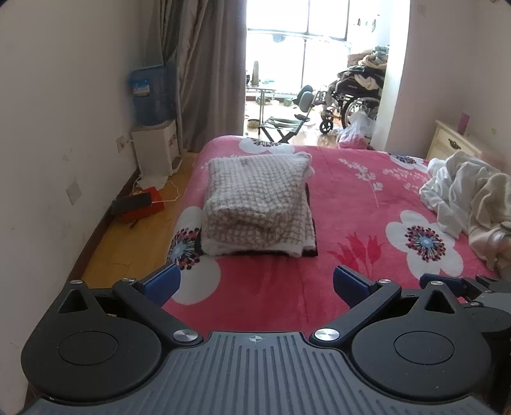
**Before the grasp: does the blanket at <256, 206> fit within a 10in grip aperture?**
yes

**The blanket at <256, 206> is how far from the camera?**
0.401m

